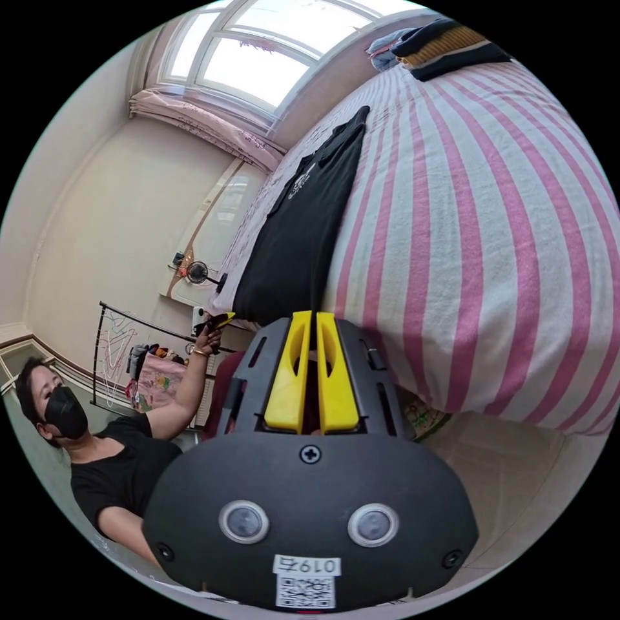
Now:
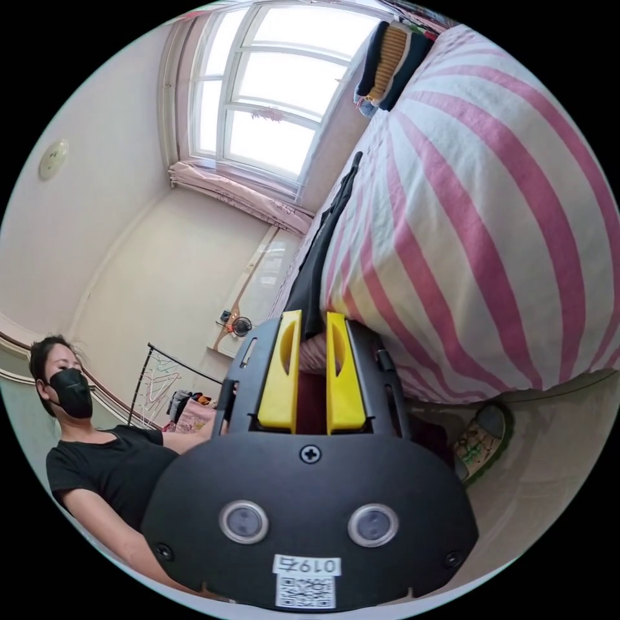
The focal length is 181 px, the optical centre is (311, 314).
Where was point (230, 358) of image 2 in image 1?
[184, 305]
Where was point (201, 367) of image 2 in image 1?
[155, 318]
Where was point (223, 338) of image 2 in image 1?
[176, 283]
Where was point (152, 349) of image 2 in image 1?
[105, 307]
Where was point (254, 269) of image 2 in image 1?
[212, 205]
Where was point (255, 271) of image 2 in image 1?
[212, 207]
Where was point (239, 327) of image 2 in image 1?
[194, 272]
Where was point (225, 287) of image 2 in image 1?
[179, 226]
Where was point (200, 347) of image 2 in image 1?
[152, 296]
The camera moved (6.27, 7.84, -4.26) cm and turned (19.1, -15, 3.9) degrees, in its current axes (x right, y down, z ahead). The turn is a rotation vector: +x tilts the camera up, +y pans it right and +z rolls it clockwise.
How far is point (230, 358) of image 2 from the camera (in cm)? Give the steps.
Match in image 1: (184, 305)
Lens distortion: too large to triangulate
Depth ≈ 204.8 cm
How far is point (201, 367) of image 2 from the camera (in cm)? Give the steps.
Match in image 1: (155, 318)
Lens distortion: too large to triangulate
Depth ≈ 190.5 cm
